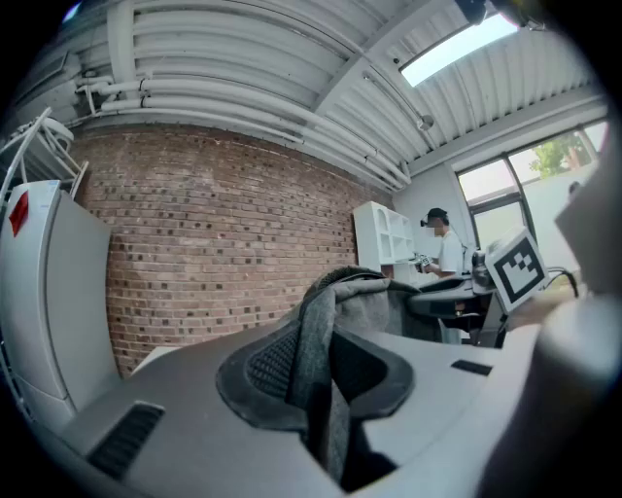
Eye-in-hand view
What depth would a depth sensor at the camera report for pixel [421, 236] (metres)? 2.1
From pixel [431, 187], how far is pixel [288, 146] (metres)? 2.3
From where the camera sits, does pixel [431, 187] lie nearer than pixel [292, 143]? (yes/no) No
